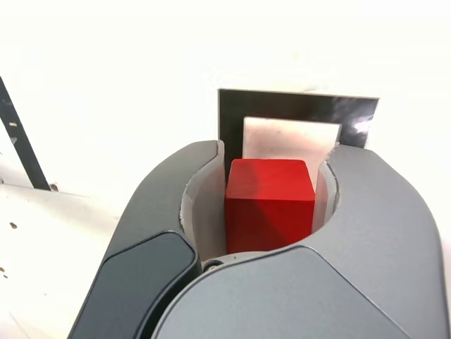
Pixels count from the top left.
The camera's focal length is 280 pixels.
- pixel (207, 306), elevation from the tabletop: 5.7 inches
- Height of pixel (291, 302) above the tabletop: 5.5 inches
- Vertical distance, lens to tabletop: 6.8 inches
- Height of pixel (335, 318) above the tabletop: 5.6 inches
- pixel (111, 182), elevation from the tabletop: 0.0 inches
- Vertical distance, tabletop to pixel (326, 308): 5.5 inches
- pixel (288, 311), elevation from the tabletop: 5.6 inches
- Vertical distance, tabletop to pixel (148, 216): 4.7 inches
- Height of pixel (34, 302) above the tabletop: 0.0 inches
